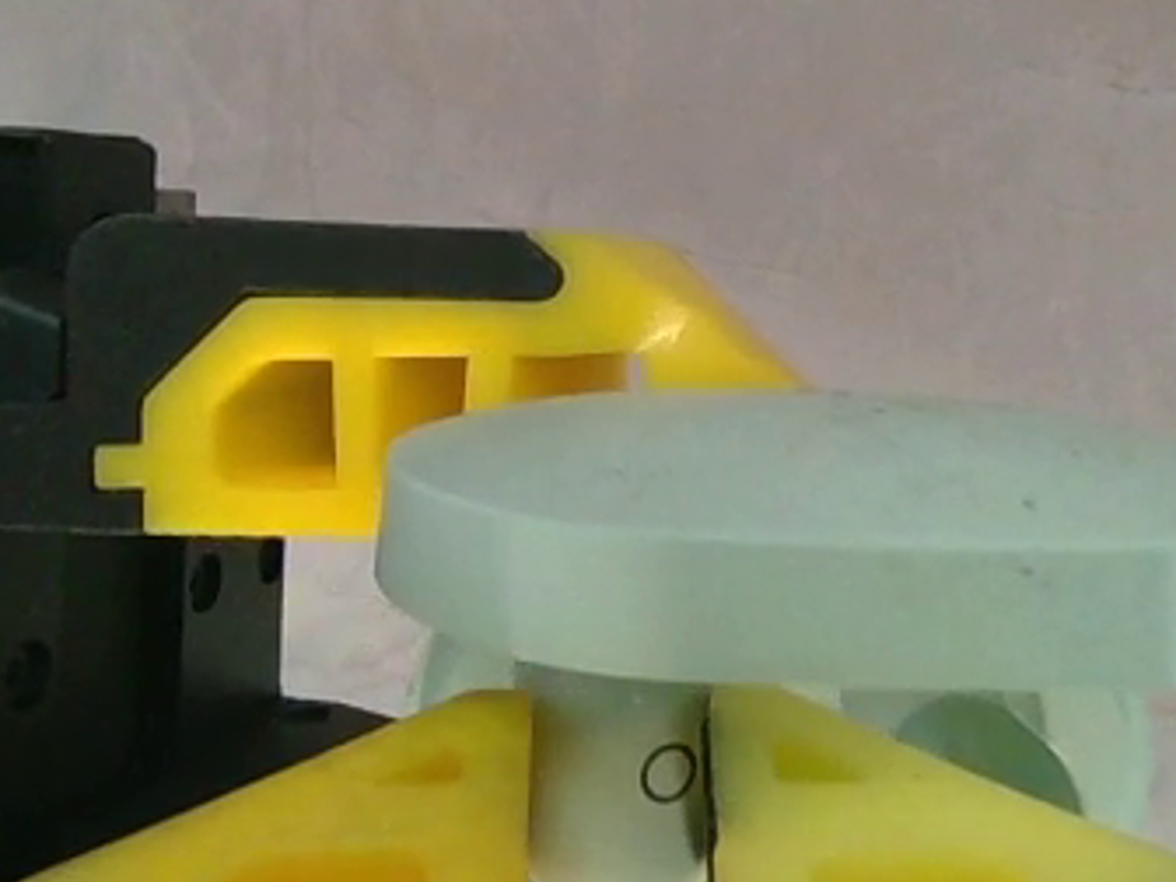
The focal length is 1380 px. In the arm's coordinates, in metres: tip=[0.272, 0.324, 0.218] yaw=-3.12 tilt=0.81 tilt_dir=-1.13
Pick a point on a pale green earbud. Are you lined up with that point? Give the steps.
Pale green earbud: at (631, 803)
Going straight down, the gripper lands at: (618, 765)
Offset right in the picture ≈ 0.003 m
Offset up in the picture ≈ -0.001 m
Picture right, in the arm's axes = (cos(yaw), sin(yaw)) = (cos(-3.12), sin(-3.12)) = (-1.000, -0.022)
Picture up, in the arm's axes = (-sin(yaw), cos(yaw)) = (0.022, -1.000)
Move = offset right · picture right + offset up · picture up = 0.003 · (-1.000, -0.022) + (-0.001) · (0.022, -1.000) = (-0.003, 0.001) m
Target = tip + move = (0.272, 0.324) + (-0.003, 0.001) = (0.269, 0.325) m
Length of the move = √((-0.003)² + 0.001²) = 0.003 m
Lined up (within 0.02 m)? 0.003 < 0.02, so yes
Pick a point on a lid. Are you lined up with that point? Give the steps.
Lid: at (841, 540)
Going straight down, the gripper lands at: (618, 765)
Offset right in the picture ≈ 0.021 m
Offset up in the picture ≈ 0.014 m
Picture right, in the arm's axes = (cos(yaw), sin(yaw)) = (cos(-3.12), sin(-3.12)) = (-1.000, -0.022)
Picture up, in the arm's axes = (-sin(yaw), cos(yaw)) = (0.022, -1.000)
Move = offset right · picture right + offset up · picture up = 0.021 · (-1.000, -0.022) + 0.014 · (0.022, -1.000) = (-0.021, -0.014) m
Target = tip + move = (0.272, 0.324) + (-0.021, -0.014) = (0.251, 0.310) m
Length of the move = √((-0.021)² + (-0.014)²) = 0.025 m
Lined up (within 0.02 m)? 0.025 ≥ 0.02, so no
